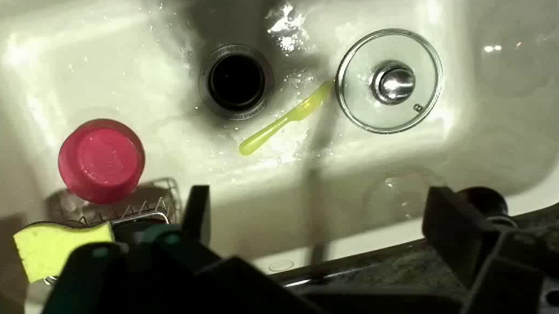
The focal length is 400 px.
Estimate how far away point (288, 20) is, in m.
0.587
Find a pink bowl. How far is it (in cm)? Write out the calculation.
Location: (102, 161)
Endpoints: (85, 200), (116, 121)
Size in pixels = √((116 − 85)² + (200 − 121)²) = 85 px
Real size ≈ 13.0 cm
Distance = focal length × real size / size in pixels = 400 × 13.0 / 85 = 61.2 cm
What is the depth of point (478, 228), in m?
0.125
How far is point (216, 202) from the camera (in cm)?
63.3
